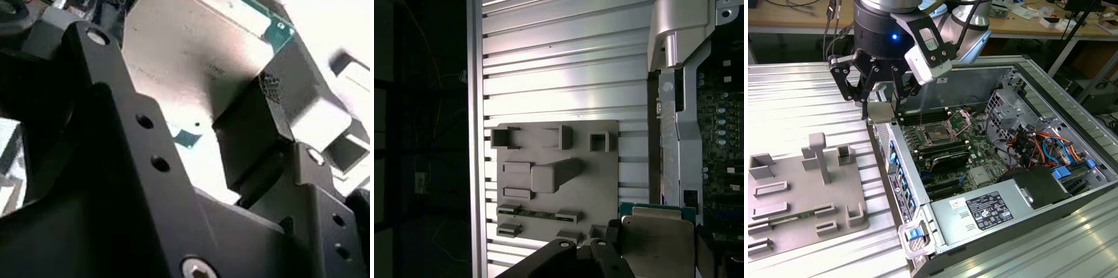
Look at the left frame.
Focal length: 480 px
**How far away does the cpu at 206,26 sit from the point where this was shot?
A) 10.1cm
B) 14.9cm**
B)

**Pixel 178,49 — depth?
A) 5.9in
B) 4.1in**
A)

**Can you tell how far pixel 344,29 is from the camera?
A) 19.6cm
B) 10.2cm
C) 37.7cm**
C)

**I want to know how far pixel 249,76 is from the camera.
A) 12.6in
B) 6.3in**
B)

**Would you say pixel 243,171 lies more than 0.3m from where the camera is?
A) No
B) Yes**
A)

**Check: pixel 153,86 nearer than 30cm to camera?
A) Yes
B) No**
A)

